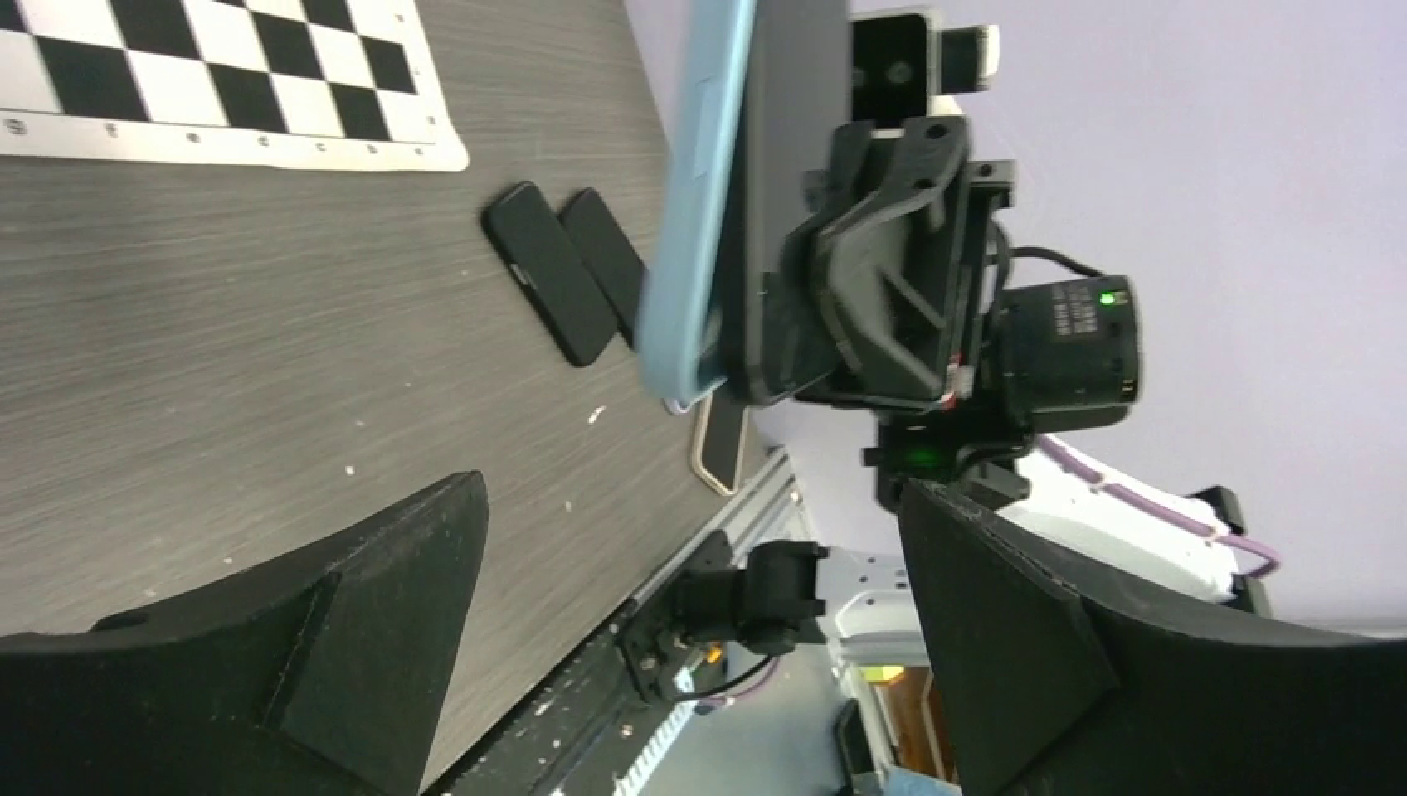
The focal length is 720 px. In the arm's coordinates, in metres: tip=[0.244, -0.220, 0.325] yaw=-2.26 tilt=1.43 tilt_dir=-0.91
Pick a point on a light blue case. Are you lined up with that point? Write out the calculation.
Light blue case: at (681, 380)
Going straight down, the gripper lands at: (81, 615)
Offset right in the image ≈ -0.009 m, ignoring height (the point only appears right of the landing spot because of the viewpoint)
Offset up in the image ≈ 0.021 m
Image right, in the arm's axes = (cos(yaw), sin(yaw)) = (cos(-2.26), sin(-2.26)) = (-0.636, -0.772)
Image up, in the arm's axes = (-sin(yaw), cos(yaw)) = (0.772, -0.636)
Move = offset right × image right + offset up × image up = -0.009 × (-0.636, -0.772) + 0.021 × (0.772, -0.636) = (0.022, -0.006) m
Target = tip + move = (0.244, -0.220) + (0.022, -0.006) = (0.266, -0.226) m
Distance to move = √(0.022² + (-0.006)²) = 0.023 m
Lined up (within 0.02 m)? 0.023 ≥ 0.02, so no
